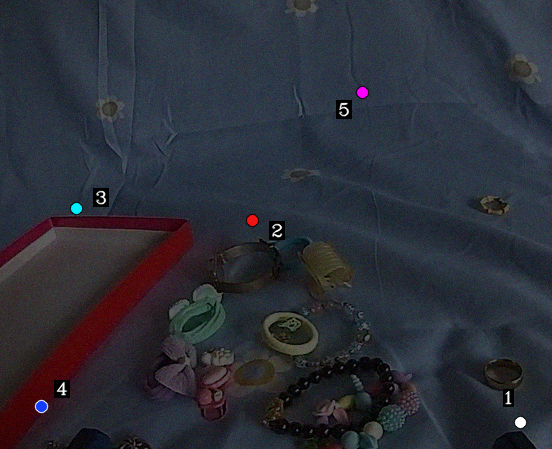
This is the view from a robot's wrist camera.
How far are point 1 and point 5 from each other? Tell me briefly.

My estimate is 0.482 meters.

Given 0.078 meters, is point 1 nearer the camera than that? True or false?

False

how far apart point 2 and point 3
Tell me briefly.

Close to 0.324 meters.

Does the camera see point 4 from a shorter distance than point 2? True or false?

True

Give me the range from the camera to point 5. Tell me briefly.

Somewhere near 0.577 meters.

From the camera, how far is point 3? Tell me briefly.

0.611 meters or so.

